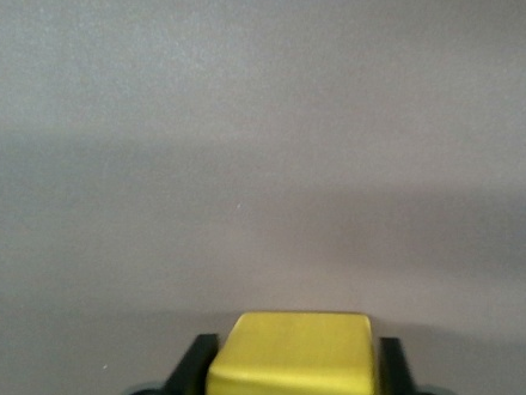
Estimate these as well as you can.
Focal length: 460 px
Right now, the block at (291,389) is 3.0 centimeters from the gripper tips.
